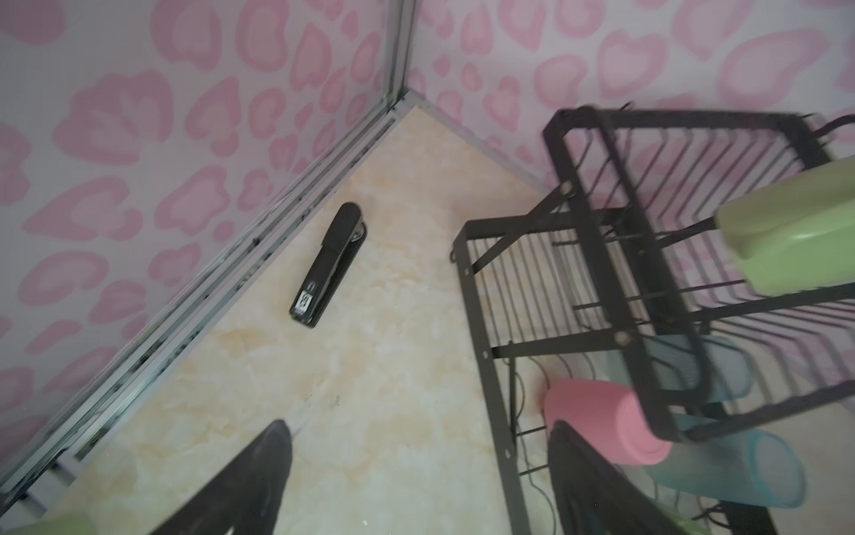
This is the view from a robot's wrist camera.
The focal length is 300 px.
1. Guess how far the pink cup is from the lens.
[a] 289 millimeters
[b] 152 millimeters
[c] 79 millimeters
[a] 289 millimeters
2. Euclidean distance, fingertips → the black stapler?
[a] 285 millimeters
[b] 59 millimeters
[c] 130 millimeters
[a] 285 millimeters
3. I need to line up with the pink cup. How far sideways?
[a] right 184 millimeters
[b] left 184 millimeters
[a] right 184 millimeters
